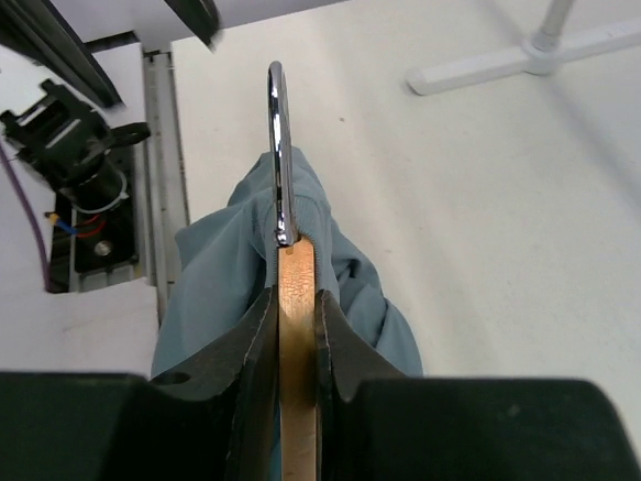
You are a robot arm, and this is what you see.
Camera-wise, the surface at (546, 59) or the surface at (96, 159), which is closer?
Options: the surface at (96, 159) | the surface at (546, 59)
the surface at (96, 159)
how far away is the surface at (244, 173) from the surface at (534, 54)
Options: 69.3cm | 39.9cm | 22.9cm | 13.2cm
39.9cm
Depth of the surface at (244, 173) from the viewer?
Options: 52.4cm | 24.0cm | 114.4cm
52.4cm
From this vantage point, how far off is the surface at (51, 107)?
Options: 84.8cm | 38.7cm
38.7cm
